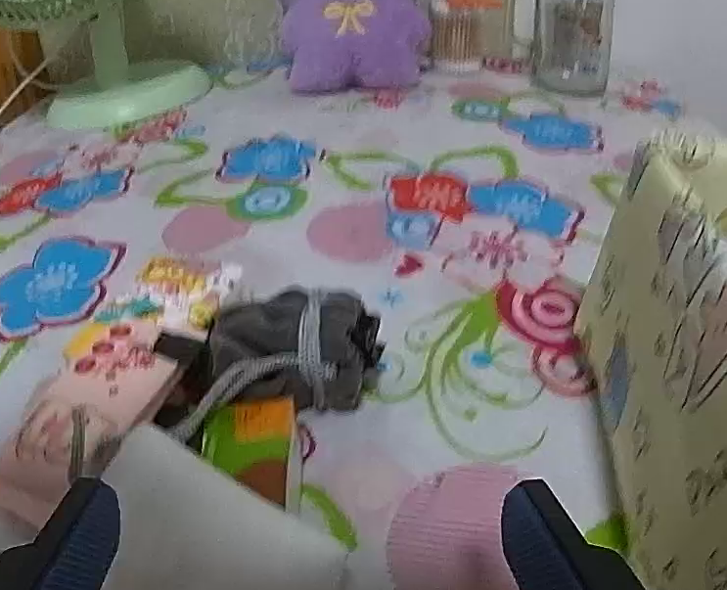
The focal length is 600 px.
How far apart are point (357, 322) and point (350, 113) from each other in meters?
0.317

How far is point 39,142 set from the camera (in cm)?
50.0

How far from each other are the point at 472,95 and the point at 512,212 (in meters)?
0.225

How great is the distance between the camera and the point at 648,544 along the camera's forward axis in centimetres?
14.7

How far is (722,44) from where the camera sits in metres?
0.616

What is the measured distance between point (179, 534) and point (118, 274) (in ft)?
0.672

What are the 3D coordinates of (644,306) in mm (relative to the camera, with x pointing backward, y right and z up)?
(-168, 85, -3)

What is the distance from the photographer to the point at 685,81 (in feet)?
2.132

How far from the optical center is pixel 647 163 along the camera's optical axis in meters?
0.171

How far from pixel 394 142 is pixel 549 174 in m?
0.116

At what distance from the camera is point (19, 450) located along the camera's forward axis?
16.9 centimetres

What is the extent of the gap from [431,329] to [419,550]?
10.9 centimetres

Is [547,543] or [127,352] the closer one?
[547,543]

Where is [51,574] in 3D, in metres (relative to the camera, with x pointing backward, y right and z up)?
(-0.075, -0.047, -0.042)

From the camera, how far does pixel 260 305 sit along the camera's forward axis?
22.2cm

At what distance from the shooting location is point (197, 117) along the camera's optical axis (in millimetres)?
509

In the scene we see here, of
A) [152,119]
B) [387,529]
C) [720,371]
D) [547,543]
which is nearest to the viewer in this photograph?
[547,543]

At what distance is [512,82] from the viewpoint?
22.17 inches

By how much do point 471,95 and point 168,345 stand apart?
410mm

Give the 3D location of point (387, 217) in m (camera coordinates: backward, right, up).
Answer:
(-0.343, 0.014, 0.044)

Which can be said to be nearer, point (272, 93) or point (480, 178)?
point (480, 178)

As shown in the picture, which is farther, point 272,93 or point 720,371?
point 272,93

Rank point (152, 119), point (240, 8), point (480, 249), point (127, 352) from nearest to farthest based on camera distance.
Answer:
point (127, 352) → point (480, 249) → point (152, 119) → point (240, 8)
